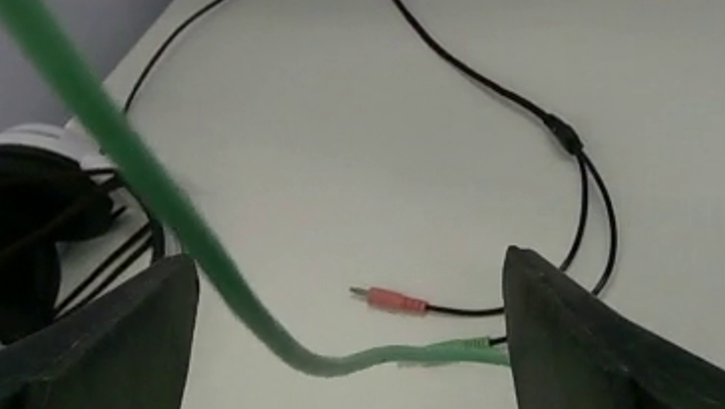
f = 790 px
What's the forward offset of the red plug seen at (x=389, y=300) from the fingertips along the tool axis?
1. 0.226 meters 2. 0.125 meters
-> 2. 0.125 meters
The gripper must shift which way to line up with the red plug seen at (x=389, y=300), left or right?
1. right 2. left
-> 1. right
